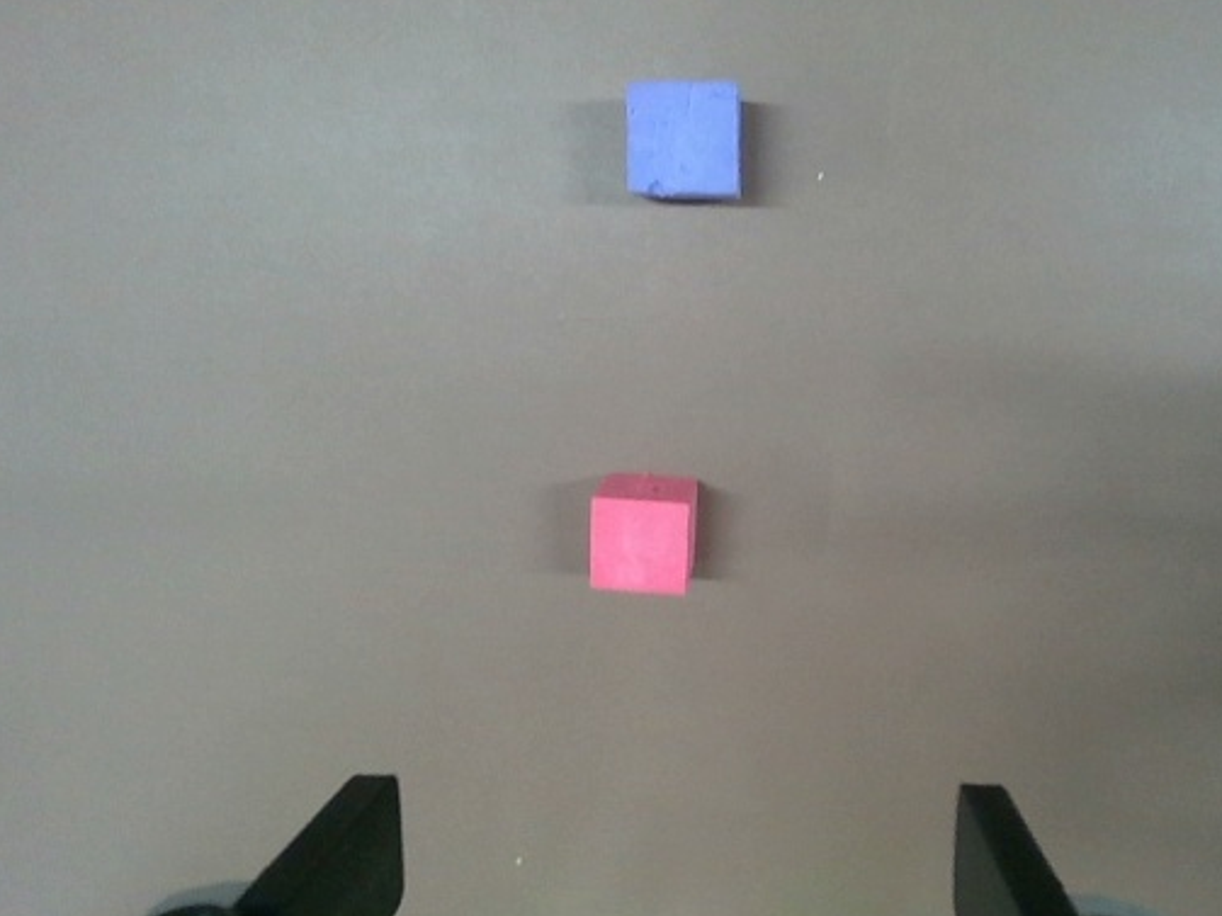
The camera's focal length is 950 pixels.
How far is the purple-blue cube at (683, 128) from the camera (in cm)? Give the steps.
Actual size ≈ 6.2 cm
Edges: (683, 81), (683, 198)
Size in the image = 198 - 81 = 117 px
Distance = focal length · actual size / size in the image = 950 · 6.2 / 117 = 50.3 cm
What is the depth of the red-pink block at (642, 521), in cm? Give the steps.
Actual size ≈ 7.5 cm
Edges: (638, 592), (646, 476)
Size in the image = √((646 - 638)² + (592 - 476)²) = 116 px
Distance = focal length · actual size / size in the image = 950 · 7.5 / 116 = 61.4 cm
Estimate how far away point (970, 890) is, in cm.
14.3
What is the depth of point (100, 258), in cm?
60.3
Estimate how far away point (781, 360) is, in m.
0.60
